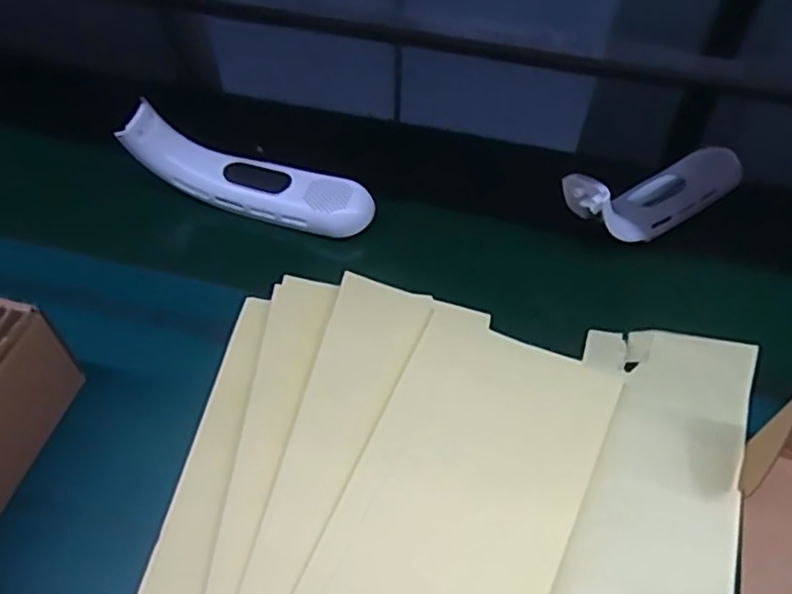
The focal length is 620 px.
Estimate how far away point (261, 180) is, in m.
0.481
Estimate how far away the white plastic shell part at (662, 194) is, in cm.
51.1
